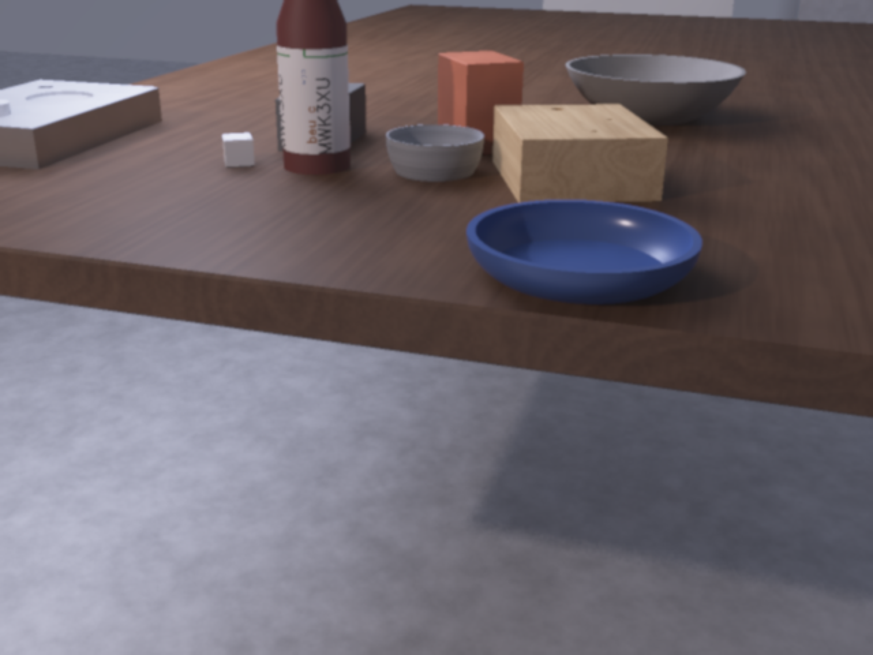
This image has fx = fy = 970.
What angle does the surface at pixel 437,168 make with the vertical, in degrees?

About 17 deg

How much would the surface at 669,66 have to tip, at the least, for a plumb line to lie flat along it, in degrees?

About 28 deg

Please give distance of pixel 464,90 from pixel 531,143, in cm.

About 13.0cm

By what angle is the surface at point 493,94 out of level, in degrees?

About 90 deg

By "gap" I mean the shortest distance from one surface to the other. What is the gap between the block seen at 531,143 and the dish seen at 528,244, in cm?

About 6.4cm

